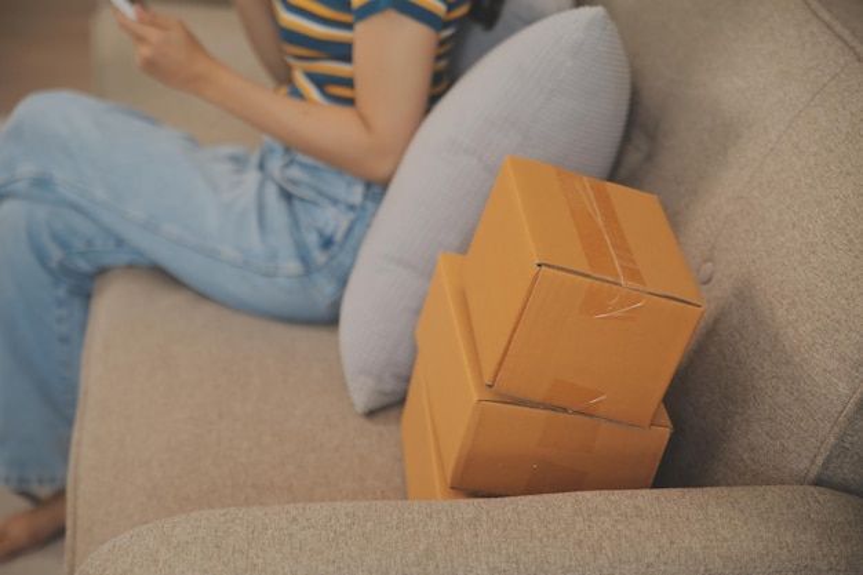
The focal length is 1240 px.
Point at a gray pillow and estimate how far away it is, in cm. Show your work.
Position in the image: (461, 170)
Edges: (342, 360), (604, 10)
Apparent size = √((604 - 342)² + (360 - 10)²) = 437 px
Real size ≈ 42.0 cm
Depth = focal length × real size / apparent size = 1240 × 42.0 / 437 = 119.2 cm
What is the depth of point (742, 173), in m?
1.115
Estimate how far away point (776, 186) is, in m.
1.067
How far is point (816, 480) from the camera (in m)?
0.986
